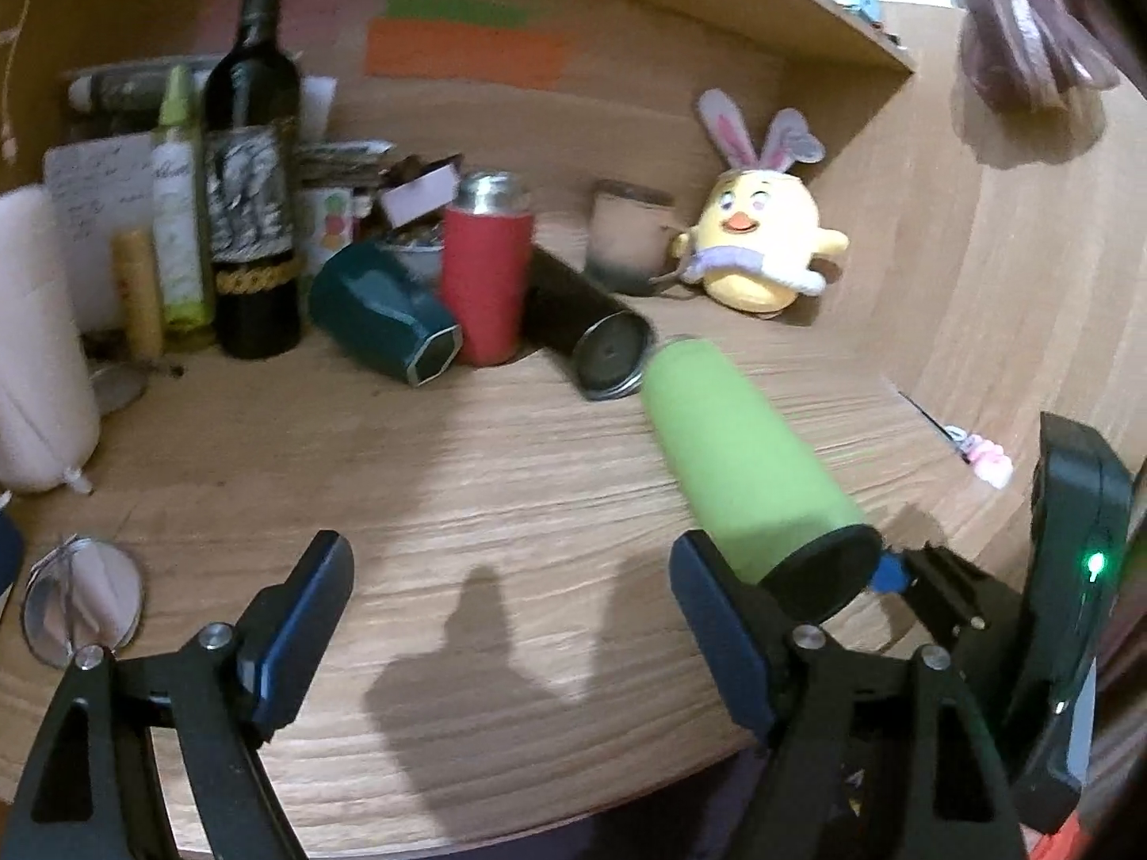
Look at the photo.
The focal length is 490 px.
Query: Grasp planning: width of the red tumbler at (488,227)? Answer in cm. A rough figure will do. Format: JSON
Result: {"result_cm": 6}
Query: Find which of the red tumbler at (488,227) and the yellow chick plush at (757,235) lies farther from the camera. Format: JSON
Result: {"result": "yellow chick plush"}
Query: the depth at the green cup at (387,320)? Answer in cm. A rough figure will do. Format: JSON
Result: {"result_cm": 28}
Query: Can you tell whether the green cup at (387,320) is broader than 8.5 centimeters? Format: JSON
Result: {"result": false}
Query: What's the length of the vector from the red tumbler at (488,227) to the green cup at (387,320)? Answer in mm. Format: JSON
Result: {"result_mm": 83}
